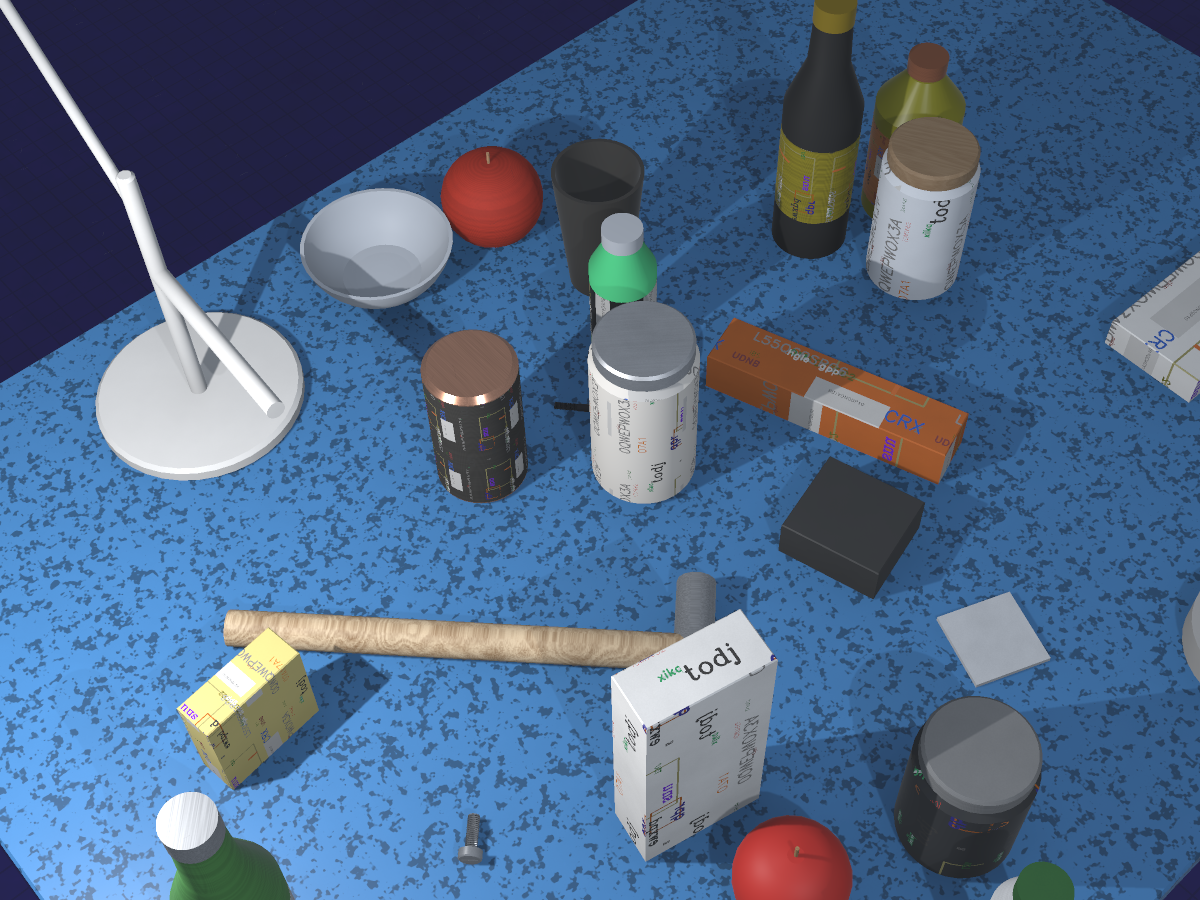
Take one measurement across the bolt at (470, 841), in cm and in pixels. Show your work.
Real span ≈ 3.1 cm
Endpoints: (470, 814), (470, 863)
Apparent span = 863 - 814 = 49 px
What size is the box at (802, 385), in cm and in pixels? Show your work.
Real span ≈ 19.2 cm
Endpoints: (713, 347), (956, 450)
Apparent span = √((956 - 713)² + (450 - 347)²) = 264 px
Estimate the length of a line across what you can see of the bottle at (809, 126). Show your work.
Real span ≈ 5.9 cm
Endpoints: (781, 124), (860, 132)
Apparent span = √((860 - 781)² + (132 - 124)²) = 79 px
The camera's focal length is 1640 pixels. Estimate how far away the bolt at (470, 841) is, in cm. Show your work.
Depth = focal length · real span / apparent span = 1640 · 3.1 / 49 = 103.8 cm
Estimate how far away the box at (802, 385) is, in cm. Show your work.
Depth = focal length · real span / apparent span = 1640 · 19.2 / 264 = 119.3 cm
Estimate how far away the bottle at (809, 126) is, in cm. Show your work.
Depth = focal length · real span / apparent span = 1640 · 5.9 / 79 = 122.5 cm
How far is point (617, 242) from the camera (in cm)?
115.3
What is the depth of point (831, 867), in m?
0.949
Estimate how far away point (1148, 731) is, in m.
1.062
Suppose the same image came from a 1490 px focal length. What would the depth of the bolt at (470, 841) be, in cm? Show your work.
Depth = focal length · real span / apparent span = 1490 · 3.1 / 49 = 94.3 cm
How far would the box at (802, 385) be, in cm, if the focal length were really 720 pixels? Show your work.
Depth = focal length · real span / apparent span = 720 · 19.2 / 264 = 52.4 cm
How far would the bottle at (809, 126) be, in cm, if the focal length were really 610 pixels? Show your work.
Depth = focal length · real span / apparent span = 610 · 5.9 / 79 = 45.6 cm
